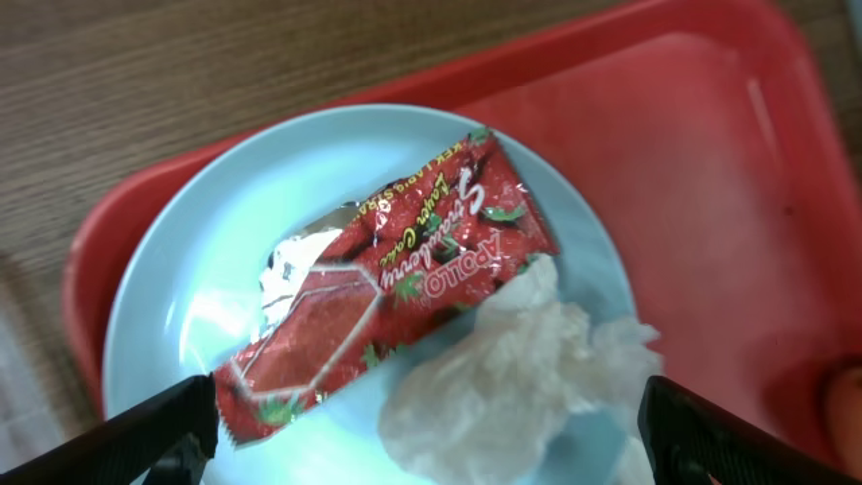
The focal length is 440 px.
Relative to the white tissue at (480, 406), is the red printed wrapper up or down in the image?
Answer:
Up
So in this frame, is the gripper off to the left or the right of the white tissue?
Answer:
Left
